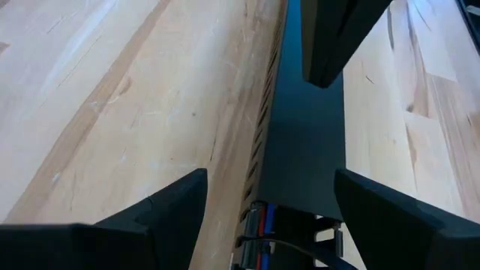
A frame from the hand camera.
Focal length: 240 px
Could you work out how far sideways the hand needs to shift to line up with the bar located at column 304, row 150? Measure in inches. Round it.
Right 1in

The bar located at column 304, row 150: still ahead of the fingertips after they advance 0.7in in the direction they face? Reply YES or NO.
YES

